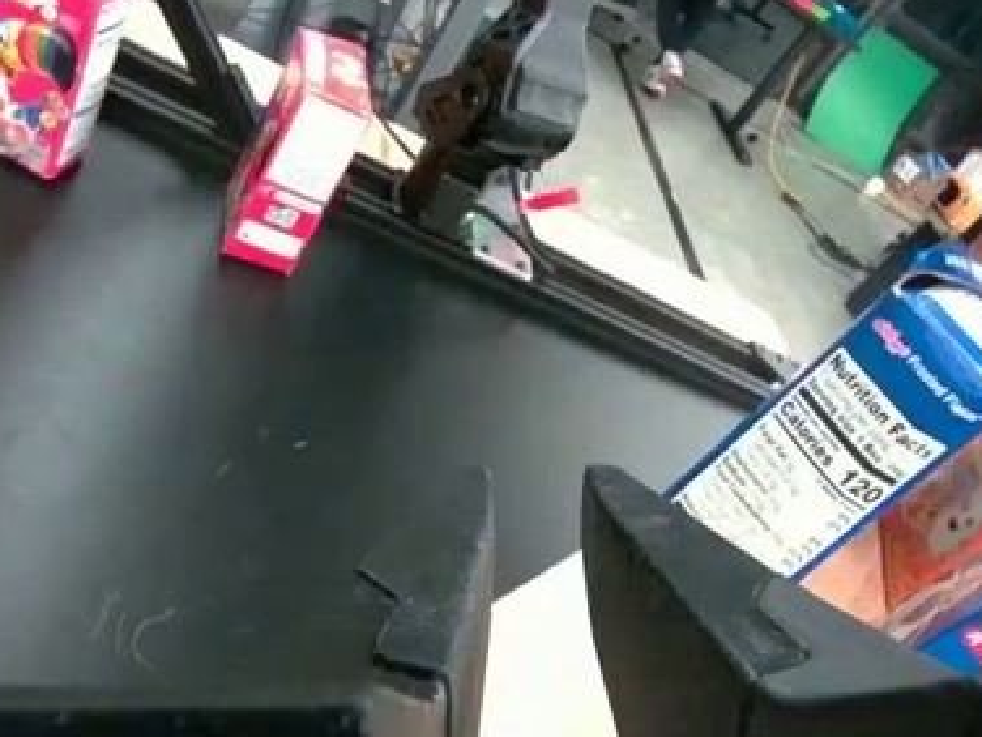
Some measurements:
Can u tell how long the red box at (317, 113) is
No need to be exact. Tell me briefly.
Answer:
It's 0.14 m long.
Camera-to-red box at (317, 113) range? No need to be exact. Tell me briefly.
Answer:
Its depth is about 0.45 m.
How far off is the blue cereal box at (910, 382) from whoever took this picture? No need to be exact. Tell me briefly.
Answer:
The blue cereal box at (910, 382) sits about 0.20 m away.
